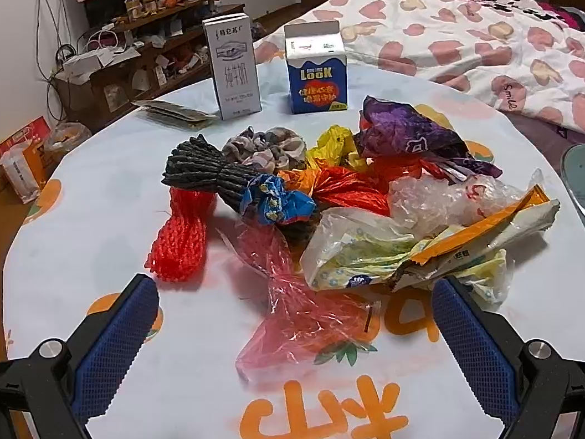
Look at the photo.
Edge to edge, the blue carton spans 2.8 inches.
